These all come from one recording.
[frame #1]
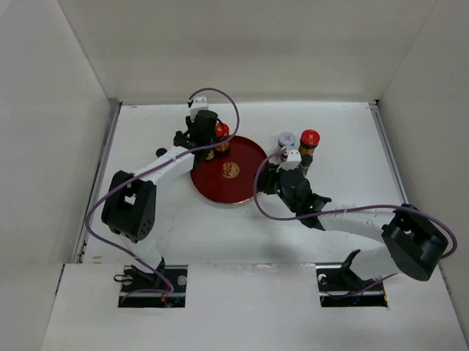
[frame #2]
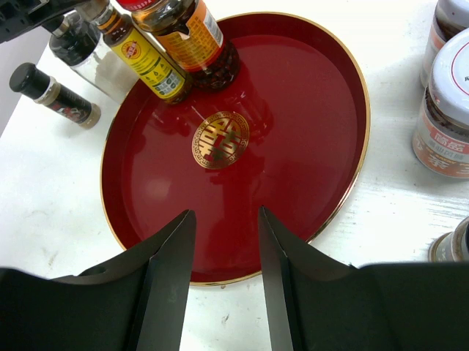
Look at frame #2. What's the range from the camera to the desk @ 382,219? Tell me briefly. Close to 22.8 centimeters.
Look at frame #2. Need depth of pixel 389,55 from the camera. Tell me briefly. Pixel 389,55 sits about 27.1 centimeters away.
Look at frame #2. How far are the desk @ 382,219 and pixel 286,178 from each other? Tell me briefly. It comes to 8.7 centimeters.
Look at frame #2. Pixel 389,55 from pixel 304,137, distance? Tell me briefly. My estimate is 11.2 centimeters.
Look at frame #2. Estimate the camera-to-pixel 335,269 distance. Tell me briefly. I'd estimate 7.1 centimeters.
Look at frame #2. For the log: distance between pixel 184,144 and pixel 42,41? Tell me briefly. Straight line: 53.7 centimeters.
